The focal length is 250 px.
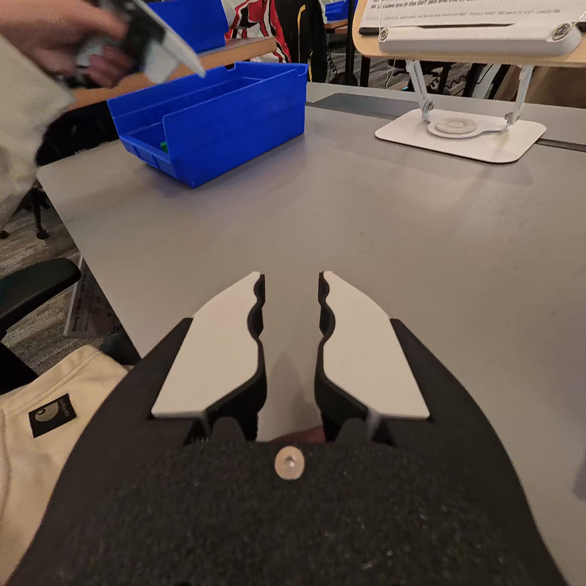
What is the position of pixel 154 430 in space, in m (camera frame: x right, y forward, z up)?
(-0.033, 0.058, -0.033)

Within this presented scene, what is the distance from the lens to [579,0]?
0.229m

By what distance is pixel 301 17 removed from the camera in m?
1.173

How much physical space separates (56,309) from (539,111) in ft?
6.370

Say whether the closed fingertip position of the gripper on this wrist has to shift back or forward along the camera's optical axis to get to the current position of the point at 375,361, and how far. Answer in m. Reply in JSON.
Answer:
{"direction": "back", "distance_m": 0.067}

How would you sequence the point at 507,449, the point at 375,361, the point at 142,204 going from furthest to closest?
the point at 142,204
the point at 507,449
the point at 375,361

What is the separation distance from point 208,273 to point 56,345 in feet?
4.428

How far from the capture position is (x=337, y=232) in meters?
0.289

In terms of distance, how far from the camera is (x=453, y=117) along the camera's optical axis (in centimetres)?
44.5

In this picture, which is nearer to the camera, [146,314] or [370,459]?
[370,459]

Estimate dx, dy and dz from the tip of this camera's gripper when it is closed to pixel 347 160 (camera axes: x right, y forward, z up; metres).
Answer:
(0.090, 0.261, 0.209)

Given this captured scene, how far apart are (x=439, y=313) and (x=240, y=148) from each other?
39.3 centimetres

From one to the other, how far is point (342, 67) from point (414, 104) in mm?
3657

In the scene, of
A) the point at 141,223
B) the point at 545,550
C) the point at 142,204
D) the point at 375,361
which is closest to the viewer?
the point at 545,550

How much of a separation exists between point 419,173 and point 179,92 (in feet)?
1.549

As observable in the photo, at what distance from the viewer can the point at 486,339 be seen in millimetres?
188

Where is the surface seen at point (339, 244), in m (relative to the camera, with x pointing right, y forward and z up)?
(0.052, 0.274, 0.054)

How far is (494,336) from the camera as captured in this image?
18.9cm

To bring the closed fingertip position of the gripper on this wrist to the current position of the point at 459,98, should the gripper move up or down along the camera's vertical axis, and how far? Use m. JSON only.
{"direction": "up", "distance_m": 0.410}

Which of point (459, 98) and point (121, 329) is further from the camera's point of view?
point (459, 98)

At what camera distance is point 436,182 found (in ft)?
1.097

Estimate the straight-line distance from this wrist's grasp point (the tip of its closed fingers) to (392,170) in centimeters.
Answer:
31.7

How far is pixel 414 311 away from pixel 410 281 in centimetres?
3.4

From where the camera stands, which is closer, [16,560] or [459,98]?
[16,560]

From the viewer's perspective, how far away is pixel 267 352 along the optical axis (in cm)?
20.1

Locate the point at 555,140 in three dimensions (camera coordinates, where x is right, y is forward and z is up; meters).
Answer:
(0.394, 0.369, 0.229)

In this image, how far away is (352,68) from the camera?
236.4cm
